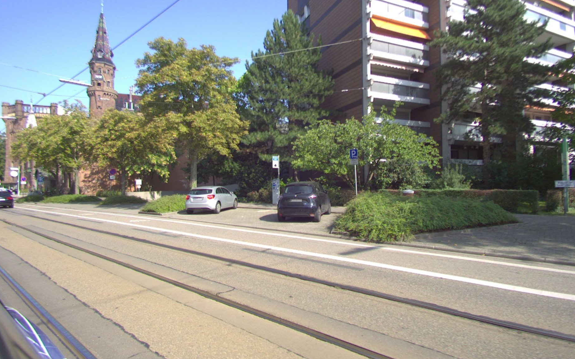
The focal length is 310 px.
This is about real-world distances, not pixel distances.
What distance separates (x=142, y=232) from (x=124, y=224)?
11.7 ft

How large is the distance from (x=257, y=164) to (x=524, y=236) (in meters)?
19.5

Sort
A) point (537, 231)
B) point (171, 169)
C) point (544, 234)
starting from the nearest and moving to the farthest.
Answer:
point (544, 234) → point (537, 231) → point (171, 169)

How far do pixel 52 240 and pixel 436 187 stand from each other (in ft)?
58.7

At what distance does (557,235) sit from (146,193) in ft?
144

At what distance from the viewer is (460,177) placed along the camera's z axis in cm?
1733

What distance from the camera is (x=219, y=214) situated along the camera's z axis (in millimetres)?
16698

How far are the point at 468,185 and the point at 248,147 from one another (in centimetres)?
1476

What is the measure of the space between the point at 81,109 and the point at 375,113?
116 feet

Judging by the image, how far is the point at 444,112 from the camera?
61.7ft

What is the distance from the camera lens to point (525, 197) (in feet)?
41.1

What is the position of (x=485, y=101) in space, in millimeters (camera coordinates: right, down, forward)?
(12396, -4754, 19685)

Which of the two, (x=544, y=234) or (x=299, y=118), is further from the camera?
(x=299, y=118)

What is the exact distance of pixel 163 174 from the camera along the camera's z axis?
39663 mm

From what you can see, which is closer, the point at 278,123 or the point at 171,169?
the point at 278,123

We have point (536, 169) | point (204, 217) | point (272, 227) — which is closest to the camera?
point (272, 227)

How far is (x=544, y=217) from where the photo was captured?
11210mm

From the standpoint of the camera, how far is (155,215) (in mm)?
16259

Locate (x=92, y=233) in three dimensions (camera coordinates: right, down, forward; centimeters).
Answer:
(-651, 176, 1032)

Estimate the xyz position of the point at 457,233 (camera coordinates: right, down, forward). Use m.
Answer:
(4.74, 1.47, 8.78)

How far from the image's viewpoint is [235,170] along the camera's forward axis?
22868mm

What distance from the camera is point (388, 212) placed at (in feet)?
30.8

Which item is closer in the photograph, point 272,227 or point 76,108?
point 272,227
